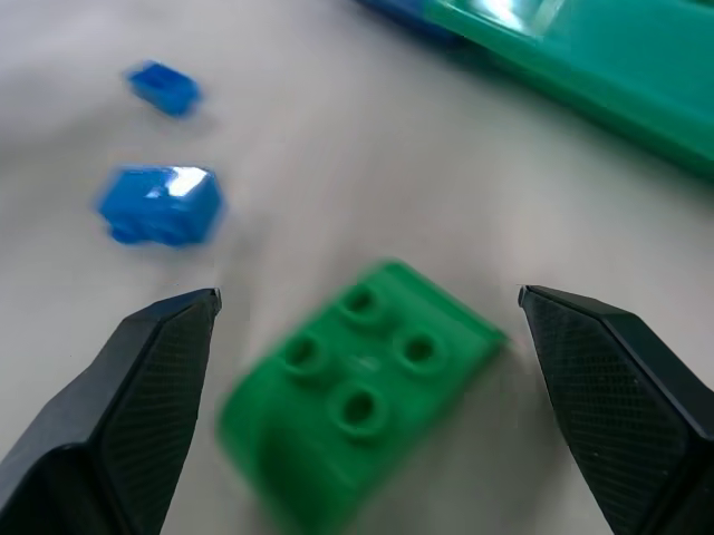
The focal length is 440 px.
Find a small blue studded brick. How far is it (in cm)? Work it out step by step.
Location: (154, 203)
Edge pixels: (160, 166), (160, 242)
Apparent span = 242 − 166 = 76 px
Real span ≈ 2.3 cm
Distance = focal length × real span ÷ apparent span = 440 × 2.3 ÷ 76 = 13.3 cm
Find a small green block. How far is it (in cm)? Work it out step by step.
Location: (338, 401)
Edge pixels: (257, 491), (441, 290)
Apparent span = √((441 − 257)² + (491 − 290)²) = 273 px
Real span ≈ 5.7 cm
Distance = focal length × real span ÷ apparent span = 440 × 5.7 ÷ 273 = 9.2 cm
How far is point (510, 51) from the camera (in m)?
0.141
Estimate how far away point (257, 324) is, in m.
0.116
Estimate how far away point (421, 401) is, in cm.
8.5
